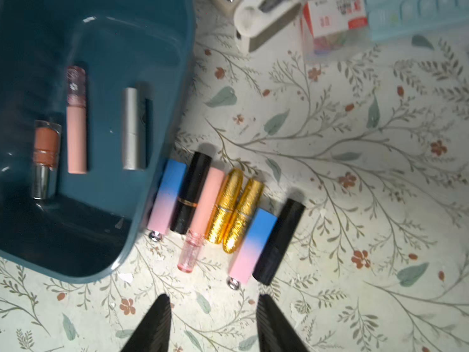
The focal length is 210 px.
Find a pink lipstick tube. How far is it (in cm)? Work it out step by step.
Position in the image: (75, 73)
Edge pixels: (75, 66), (77, 173)
Apparent size = √((77 - 75)² + (173 - 66)²) = 107 px
True size ≈ 10.4 cm
Depth = focal length · true size / apparent size = 210 · 10.4 / 107 = 20.4 cm
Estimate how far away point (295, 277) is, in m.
0.222
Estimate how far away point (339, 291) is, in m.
0.218
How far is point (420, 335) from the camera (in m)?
0.212
